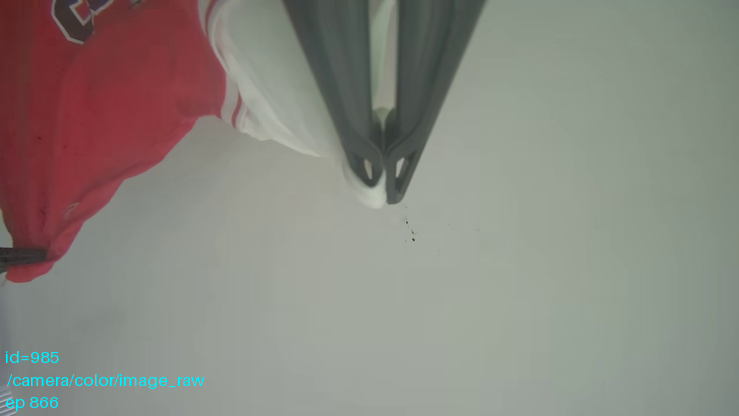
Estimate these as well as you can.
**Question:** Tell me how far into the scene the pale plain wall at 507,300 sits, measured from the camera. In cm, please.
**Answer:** 39.0

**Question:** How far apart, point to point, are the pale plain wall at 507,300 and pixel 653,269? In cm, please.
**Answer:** 19.7

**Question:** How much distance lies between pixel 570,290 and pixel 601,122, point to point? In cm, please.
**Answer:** 22.3

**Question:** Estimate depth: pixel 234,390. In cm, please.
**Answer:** 42.7

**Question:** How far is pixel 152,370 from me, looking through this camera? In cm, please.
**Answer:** 43.9

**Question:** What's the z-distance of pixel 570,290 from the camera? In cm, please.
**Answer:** 37.7

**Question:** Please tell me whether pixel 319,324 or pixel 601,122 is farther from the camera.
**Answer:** pixel 319,324

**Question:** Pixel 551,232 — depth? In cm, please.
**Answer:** 38.4

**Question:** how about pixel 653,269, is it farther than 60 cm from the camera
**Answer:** no

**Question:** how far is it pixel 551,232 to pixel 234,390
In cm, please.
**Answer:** 52.6

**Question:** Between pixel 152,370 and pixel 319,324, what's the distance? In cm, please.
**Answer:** 28.8

